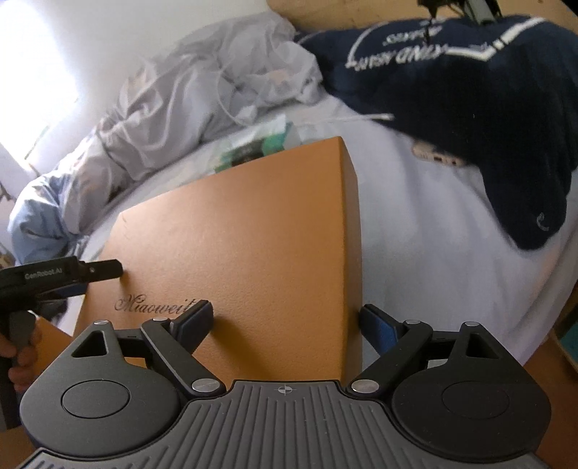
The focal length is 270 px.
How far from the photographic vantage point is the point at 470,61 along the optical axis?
0.579 feet

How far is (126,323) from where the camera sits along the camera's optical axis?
0.533 feet

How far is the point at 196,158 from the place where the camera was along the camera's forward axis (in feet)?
2.119

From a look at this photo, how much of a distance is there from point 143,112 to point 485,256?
94.2cm

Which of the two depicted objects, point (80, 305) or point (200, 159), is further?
point (200, 159)

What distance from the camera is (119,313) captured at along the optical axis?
17.2cm

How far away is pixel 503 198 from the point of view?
0.589 ft

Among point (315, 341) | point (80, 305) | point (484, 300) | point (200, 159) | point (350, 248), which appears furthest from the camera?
point (200, 159)

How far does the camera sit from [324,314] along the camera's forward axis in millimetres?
112

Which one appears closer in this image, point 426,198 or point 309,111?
point 426,198

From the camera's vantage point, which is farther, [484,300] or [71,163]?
[71,163]

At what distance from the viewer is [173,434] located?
0.039 metres

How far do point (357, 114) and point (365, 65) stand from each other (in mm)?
105

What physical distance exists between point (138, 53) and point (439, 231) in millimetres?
1383

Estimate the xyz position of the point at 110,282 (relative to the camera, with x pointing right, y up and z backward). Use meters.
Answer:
(-0.152, -0.034, -0.198)

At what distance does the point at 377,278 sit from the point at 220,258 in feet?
0.423

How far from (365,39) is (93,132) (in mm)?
1137

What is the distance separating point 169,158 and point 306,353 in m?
0.767

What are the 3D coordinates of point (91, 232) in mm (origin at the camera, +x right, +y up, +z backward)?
(-656, 36, -741)

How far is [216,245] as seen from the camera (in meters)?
0.163

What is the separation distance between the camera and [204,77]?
0.665 metres

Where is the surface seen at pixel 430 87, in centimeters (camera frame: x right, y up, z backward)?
(16.4, 17.7, -24.2)

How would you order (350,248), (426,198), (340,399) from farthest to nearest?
(426,198) → (350,248) → (340,399)
